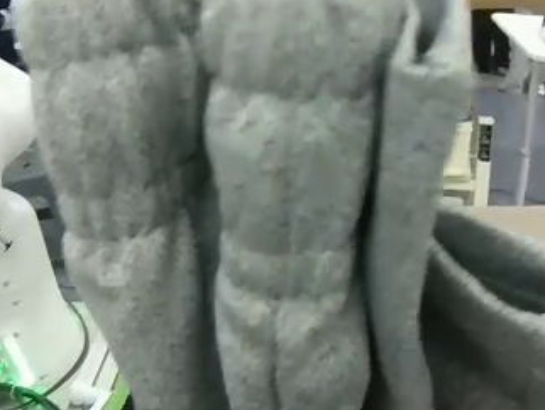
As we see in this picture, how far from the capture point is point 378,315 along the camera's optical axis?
0.08 meters

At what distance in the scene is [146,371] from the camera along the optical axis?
83 millimetres

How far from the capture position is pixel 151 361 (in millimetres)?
82

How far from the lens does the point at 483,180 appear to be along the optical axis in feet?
6.32

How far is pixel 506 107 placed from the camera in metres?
3.71

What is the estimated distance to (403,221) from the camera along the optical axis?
7.0cm

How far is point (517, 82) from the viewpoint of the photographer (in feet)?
13.28

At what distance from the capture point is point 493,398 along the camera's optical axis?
0.09m

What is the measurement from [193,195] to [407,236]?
0.03 m

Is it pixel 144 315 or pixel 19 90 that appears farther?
pixel 19 90

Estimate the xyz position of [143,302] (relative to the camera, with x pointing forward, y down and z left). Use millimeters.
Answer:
(79, 13, 17)

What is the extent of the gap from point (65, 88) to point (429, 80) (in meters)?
0.04

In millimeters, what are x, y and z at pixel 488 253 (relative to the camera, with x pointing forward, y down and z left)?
(93, 8, -34)

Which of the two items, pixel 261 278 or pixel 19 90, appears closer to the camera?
pixel 261 278

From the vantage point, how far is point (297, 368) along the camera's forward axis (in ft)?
0.24

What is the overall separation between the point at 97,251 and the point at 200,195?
1.6 cm

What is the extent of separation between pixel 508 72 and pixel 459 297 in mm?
4536

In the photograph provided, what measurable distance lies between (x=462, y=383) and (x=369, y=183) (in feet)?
0.14

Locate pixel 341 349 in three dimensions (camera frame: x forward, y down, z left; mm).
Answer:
(74, 18, -8)

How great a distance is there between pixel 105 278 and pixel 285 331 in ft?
0.08

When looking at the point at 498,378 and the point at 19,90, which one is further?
the point at 19,90
